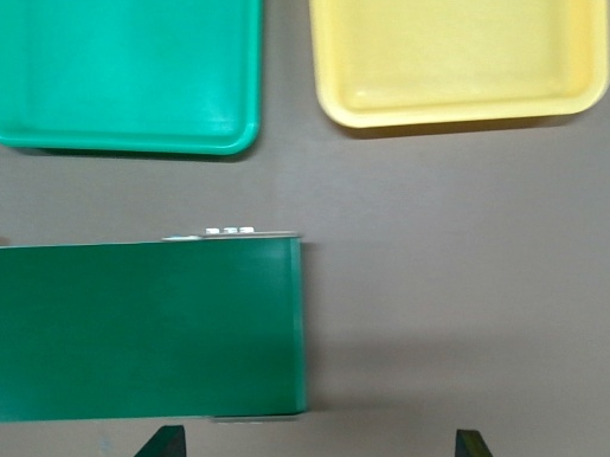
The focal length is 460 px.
To move the yellow tray at <408, 56> to the centre of the picture, should it be slid left or right?
Left

Would panning the wrist camera slightly right bring the yellow tray at <408, 56> nearer the image centre?
Yes

